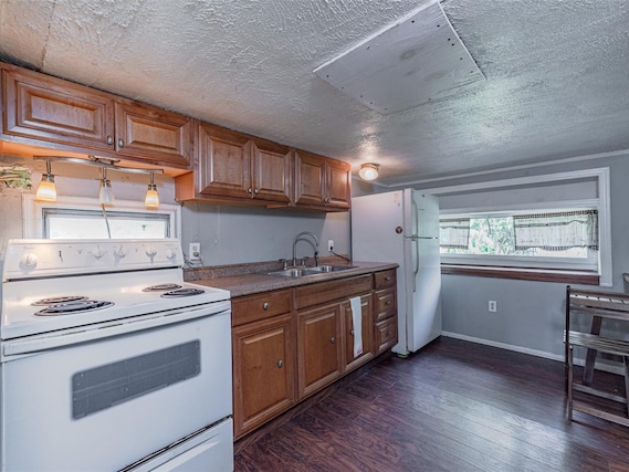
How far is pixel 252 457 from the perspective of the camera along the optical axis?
65.5 inches

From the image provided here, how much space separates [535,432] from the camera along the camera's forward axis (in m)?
1.76

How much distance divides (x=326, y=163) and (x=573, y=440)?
252 cm

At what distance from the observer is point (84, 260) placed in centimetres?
155

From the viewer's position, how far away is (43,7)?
100 centimetres

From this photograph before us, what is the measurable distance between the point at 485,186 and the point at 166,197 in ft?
10.1

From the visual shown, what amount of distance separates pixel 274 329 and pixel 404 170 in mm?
2264

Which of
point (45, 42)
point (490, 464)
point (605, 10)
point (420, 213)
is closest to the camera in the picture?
point (605, 10)

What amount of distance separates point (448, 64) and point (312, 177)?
150 centimetres

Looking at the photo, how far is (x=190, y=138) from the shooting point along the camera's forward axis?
6.06 feet

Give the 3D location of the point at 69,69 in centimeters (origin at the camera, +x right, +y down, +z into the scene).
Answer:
(-105, -72, 135)

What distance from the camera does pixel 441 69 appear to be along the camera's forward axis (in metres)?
1.29

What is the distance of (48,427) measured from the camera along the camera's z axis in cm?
105

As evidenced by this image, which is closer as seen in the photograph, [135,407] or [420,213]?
[135,407]

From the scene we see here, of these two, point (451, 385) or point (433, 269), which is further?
point (433, 269)

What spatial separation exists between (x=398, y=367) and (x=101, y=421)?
2243 mm

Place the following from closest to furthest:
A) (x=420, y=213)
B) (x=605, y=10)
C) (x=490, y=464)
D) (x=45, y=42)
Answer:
(x=605, y=10) < (x=45, y=42) < (x=490, y=464) < (x=420, y=213)

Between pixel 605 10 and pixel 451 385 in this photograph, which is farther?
pixel 451 385

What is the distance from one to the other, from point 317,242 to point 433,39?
2.19 m

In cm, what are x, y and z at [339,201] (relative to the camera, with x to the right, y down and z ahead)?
(25, -33, 290)

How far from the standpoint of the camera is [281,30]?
1.09m

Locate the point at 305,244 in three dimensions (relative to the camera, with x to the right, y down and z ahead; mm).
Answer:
(-82, 86, 2987)

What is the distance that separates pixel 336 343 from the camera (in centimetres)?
232
